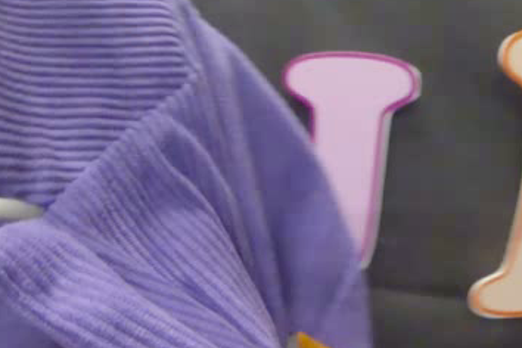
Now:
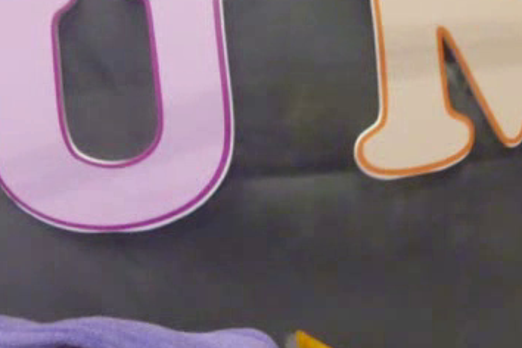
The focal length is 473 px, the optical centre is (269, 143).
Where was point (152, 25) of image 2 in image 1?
[316, 138]
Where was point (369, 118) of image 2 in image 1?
[493, 266]
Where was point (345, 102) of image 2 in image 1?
[477, 241]
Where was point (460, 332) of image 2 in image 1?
out of view
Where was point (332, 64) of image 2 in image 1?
[476, 211]
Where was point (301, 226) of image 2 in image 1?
[405, 343]
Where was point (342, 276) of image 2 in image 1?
out of view
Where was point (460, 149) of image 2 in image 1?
out of view
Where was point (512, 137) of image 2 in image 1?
out of view
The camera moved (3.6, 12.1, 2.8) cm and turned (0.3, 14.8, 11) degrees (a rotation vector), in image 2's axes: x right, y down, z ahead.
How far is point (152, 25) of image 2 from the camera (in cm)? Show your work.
In image 1: (316, 138)
Lens distortion: too large to triangulate
Depth by eye ≈ 39.9 cm
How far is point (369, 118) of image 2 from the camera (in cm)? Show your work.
In image 1: (493, 266)
Lens distortion: too large to triangulate
Depth by eye ≈ 39.7 cm
